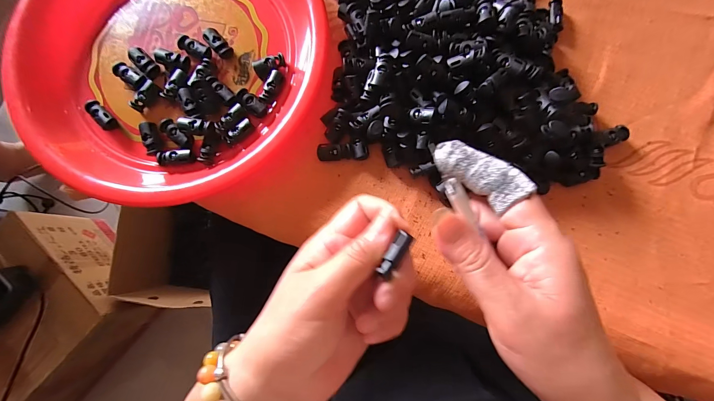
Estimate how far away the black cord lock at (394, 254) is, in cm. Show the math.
Endpoints: (407, 232), (381, 278)
Actual size: about 2.8 cm
Size in pixels = sqrt((407 - 381)^2 + (278 - 232)^2) = 53 px
Focal length: about 310 px
Depth = focal length * actual size / size in pixels = 310 * 2.8 / 53 = 16.4 cm
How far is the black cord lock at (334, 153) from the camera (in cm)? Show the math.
Endpoints: (316, 152), (351, 152)
Actual size: about 2.8 cm
Size in pixels = 351 - 316 = 35 px
Depth = focal length * actual size / size in pixels = 310 * 2.8 / 35 = 24.8 cm
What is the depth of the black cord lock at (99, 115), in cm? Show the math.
Endpoints: (87, 101), (114, 129)
Actual size: about 3.3 cm
Size in pixels = sqrt((114 - 87)^2 + (129 - 101)^2) = 39 px
Depth = focal length * actual size / size in pixels = 310 * 3.3 / 39 = 26.2 cm
